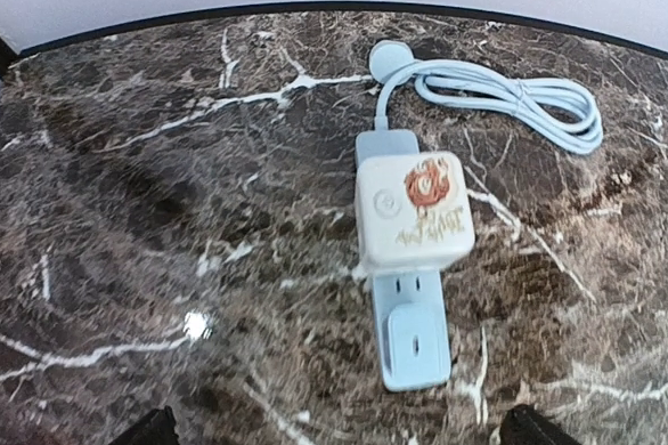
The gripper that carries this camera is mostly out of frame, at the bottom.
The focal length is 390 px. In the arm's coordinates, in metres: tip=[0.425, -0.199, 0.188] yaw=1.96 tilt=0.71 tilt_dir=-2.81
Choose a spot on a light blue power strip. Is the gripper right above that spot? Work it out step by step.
Light blue power strip: at (409, 313)
Going straight down, the gripper lands at: (332, 378)
Error right in the picture ~ 0.048 m
Error up in the picture ~ 0.042 m
Picture right, in the arm's axes = (cos(yaw), sin(yaw)) = (cos(1.96), sin(1.96)) = (-0.379, 0.925)
Picture up, in the arm's axes = (-sin(yaw), cos(yaw)) = (-0.925, -0.379)
Move = error right * picture right + error up * picture up = 0.048 * (-0.379, 0.925) + 0.042 * (-0.925, -0.379) = (-0.057, 0.028) m
Target = tip + move = (0.425, -0.199) + (-0.057, 0.028) = (0.368, -0.171) m
Length of the move = sqrt((-0.057)**2 + 0.028**2) = 0.064 m
Lined up (within 0.02 m)? 0.064 >= 0.02, so no
